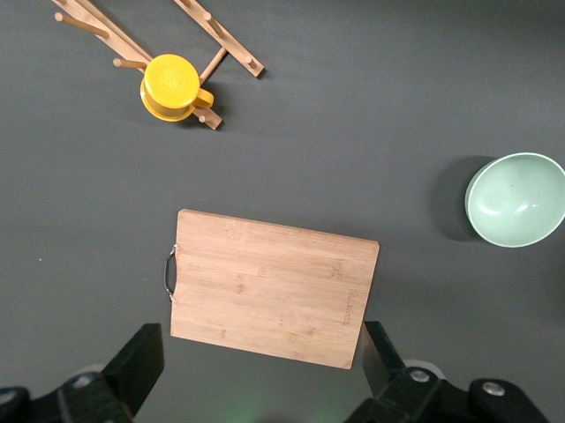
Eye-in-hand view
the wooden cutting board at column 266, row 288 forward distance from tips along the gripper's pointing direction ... 16.2 in
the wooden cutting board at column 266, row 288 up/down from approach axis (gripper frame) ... down 3.9 in
